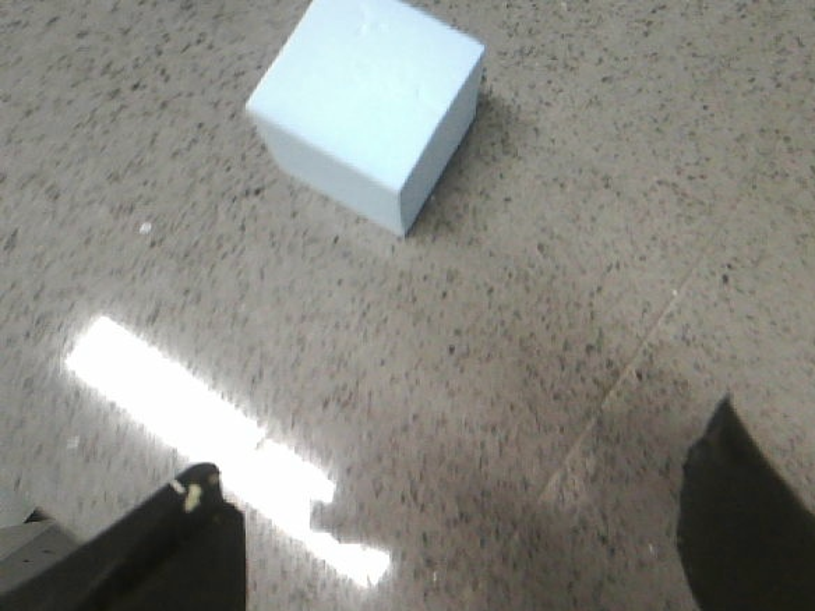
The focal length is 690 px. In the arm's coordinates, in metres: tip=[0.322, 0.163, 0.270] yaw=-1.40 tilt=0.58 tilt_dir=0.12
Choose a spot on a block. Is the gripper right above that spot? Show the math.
Block: at (364, 103)
Going straight down, the gripper lands at: (443, 486)
Gap right in the picture ≈ -0.025 m
Gap up in the picture ≈ 0.125 m
Picture right, in the arm's axes = (cos(yaw), sin(yaw)) = (cos(-1.40), sin(-1.40)) = (0.170, -0.985)
Picture up, in the arm's axes = (-sin(yaw), cos(yaw)) = (0.985, 0.170)
Move = gap right * picture right + gap up * picture up = -0.025 * (0.170, -0.985) + 0.125 * (0.985, 0.170) = (0.119, 0.046) m
Target = tip + move = (0.322, 0.163) + (0.119, 0.046) = (0.441, 0.209) m
Distance to move = sqrt(0.119^2 + 0.046^2) = 0.128 m
Lined up (within 0.02 m)? 0.128 >= 0.02, so no
